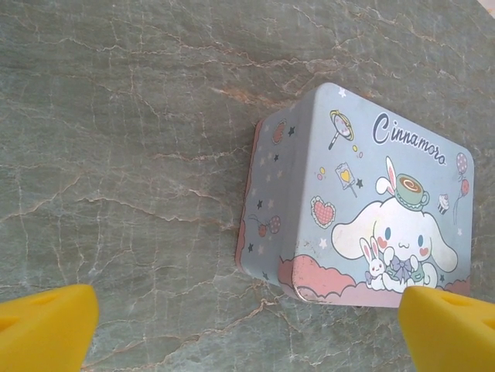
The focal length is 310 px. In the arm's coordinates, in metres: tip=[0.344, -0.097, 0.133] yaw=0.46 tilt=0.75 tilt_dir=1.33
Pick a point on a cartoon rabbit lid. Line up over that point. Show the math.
Cartoon rabbit lid: pixel (373, 215)
Spot straight below the gripper: (155, 256)
Gap right in the picture ≈ 0.118 m
Gap up in the picture ≈ 0.025 m
Picture right, in the arm's axes = (cos(yaw), sin(yaw)) = (cos(0.46), sin(0.46)) = (0.896, 0.444)
Picture up, in the arm's axes = (-sin(yaw), cos(yaw)) = (-0.444, 0.896)
Move = gap right × picture right + gap up × picture up = 0.118 × (0.896, 0.444) + 0.025 × (-0.444, 0.896) = (0.095, 0.075) m
Target = tip + move = (0.344, -0.097) + (0.095, 0.075) = (0.439, -0.022) m
Length of the move = √(0.095² + 0.075²) = 0.121 m
Lined up before moving (within 0.02 m)? 0.121 ≥ 0.02, so no
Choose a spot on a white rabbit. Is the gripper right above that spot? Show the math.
White rabbit: pixel (377, 266)
Spot straight below the gripper: (155, 256)
Gap right in the picture ≈ 0.119 m
Gap up in the picture ≈ -0.008 m
Picture right, in the arm's axes = (cos(yaw), sin(yaw)) = (cos(0.46), sin(0.46)) = (0.896, 0.444)
Picture up, in the arm's axes = (-sin(yaw), cos(yaw)) = (-0.444, 0.896)
Move = gap right × picture right + gap up × picture up = 0.119 × (0.896, 0.444) + (-0.008) × (-0.444, 0.896) = (0.110, 0.046) m
Target = tip + move = (0.344, -0.097) + (0.110, 0.046) = (0.454, -0.051) m
Length of the move = √(0.110² + 0.046²) = 0.119 m
Lined up (within 0.02 m)? 0.119 ≥ 0.02, so no
